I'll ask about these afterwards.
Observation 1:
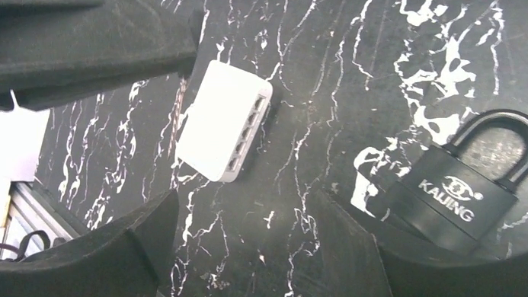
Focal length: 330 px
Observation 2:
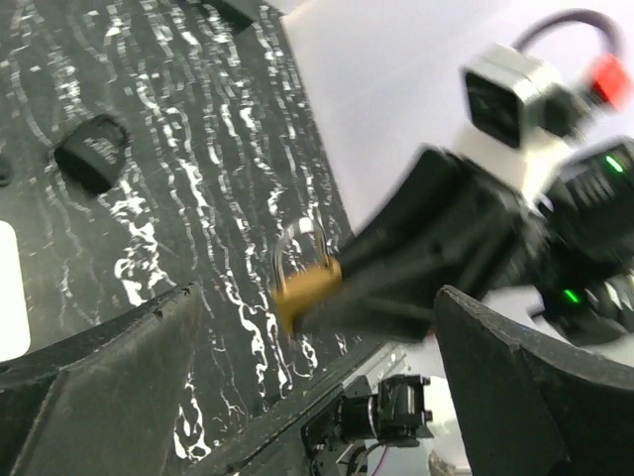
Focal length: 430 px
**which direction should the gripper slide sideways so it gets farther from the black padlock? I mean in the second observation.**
Right

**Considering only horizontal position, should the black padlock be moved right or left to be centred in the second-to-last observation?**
Left

